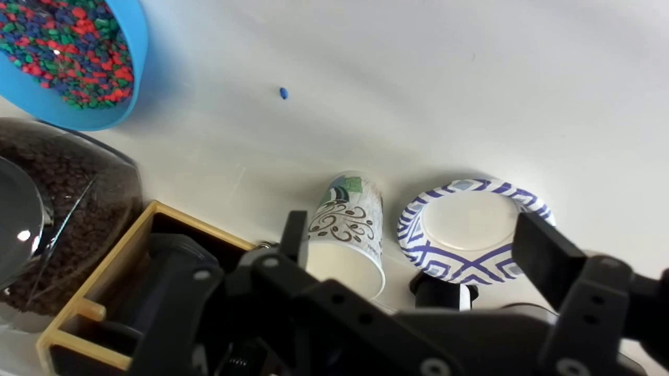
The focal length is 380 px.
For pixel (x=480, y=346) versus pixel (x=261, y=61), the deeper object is pixel (x=261, y=61).
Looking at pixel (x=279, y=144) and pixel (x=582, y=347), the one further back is pixel (x=279, y=144).
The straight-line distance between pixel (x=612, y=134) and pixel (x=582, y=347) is 12.3 inches.
